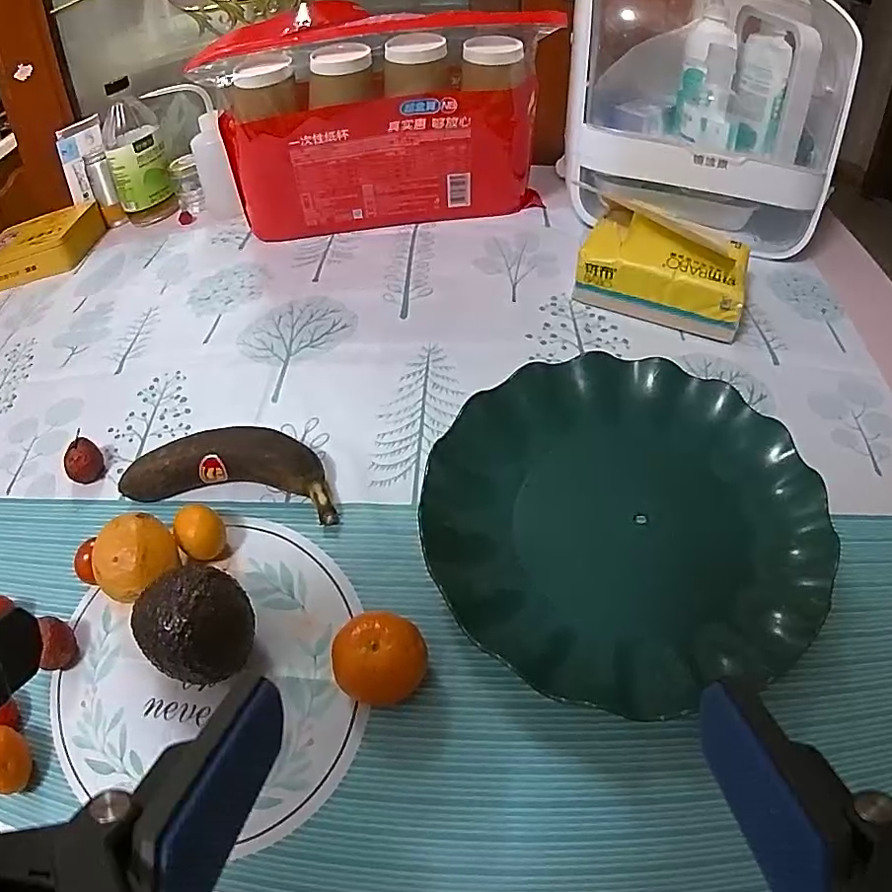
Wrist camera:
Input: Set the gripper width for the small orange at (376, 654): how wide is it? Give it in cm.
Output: Side to side, the width of the small orange at (376, 654) is about 4.4 centimetres.
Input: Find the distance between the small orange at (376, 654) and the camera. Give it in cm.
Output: Along the camera's viewing axis, the small orange at (376, 654) is 26.4 centimetres out.
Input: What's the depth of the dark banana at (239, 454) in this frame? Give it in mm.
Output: The depth of the dark banana at (239, 454) is 340 millimetres.
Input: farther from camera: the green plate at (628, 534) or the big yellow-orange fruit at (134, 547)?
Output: Of the green plate at (628, 534) and the big yellow-orange fruit at (134, 547), the one with the larger depth is the green plate.
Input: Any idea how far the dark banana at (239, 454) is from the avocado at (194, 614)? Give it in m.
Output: The segment joining the dark banana at (239, 454) and the avocado at (194, 614) has a length of 0.118 metres.
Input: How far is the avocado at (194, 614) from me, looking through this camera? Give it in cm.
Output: In camera coordinates, the avocado at (194, 614) has a depth of 25.8 centimetres.
